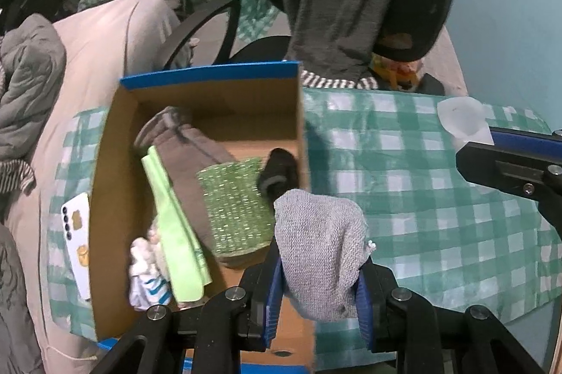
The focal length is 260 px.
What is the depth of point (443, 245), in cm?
33.0
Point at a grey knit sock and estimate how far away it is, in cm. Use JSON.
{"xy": [321, 234], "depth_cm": 10.0}
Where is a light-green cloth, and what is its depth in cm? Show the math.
Pixel: (242, 220)
Edge pixels: (229, 162), (246, 254)
Size in pixels = sqrt((246 - 229)^2 + (254 - 162)^2) = 94 px
Real size ≈ 10.5 cm
Depth = focal length * real size / size in pixels = 260 * 10.5 / 94 = 29.0 cm
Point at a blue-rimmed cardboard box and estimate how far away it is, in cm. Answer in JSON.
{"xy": [247, 107], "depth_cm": 33.0}
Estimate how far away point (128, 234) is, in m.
0.26
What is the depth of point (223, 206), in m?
0.28
